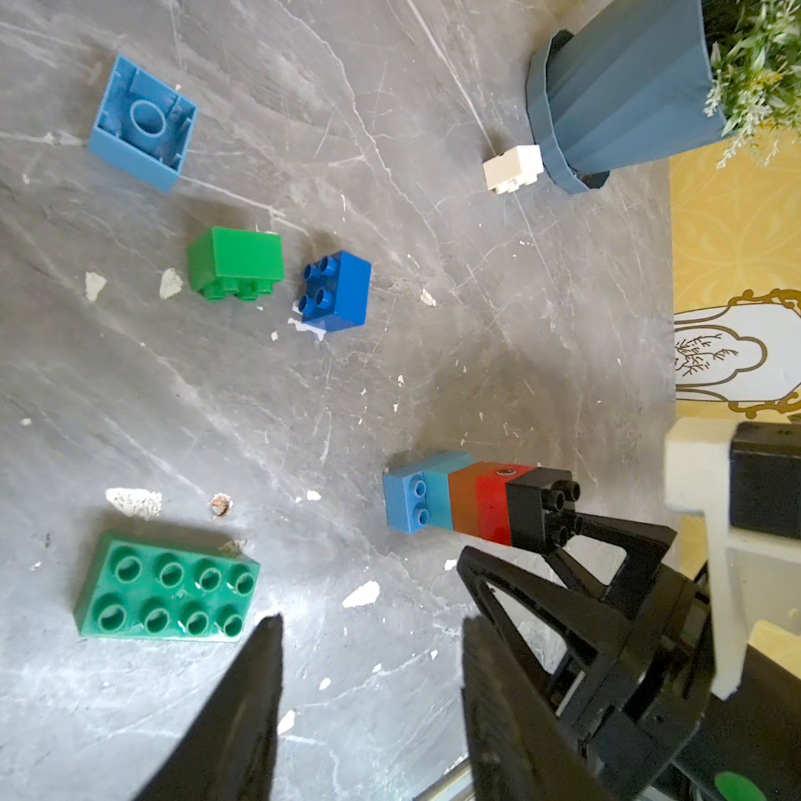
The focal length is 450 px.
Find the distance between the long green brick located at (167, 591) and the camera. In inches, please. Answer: 6.9 inches
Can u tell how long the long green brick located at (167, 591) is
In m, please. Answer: 0.065 meters
